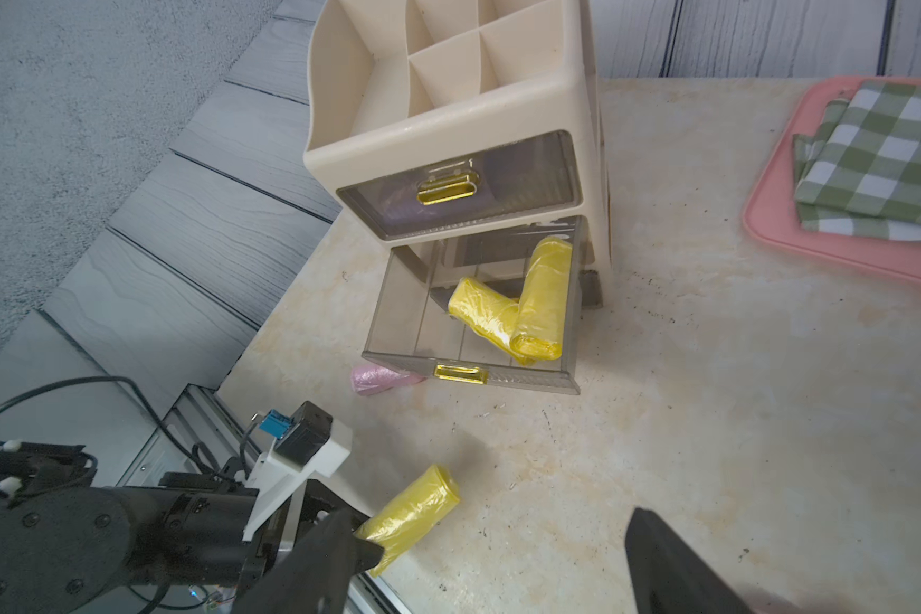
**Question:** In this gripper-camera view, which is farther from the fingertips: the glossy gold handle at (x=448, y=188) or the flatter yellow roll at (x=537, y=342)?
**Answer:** the glossy gold handle

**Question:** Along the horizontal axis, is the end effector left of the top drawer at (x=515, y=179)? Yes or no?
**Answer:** yes

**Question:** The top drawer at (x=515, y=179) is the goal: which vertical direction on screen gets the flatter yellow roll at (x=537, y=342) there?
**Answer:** up

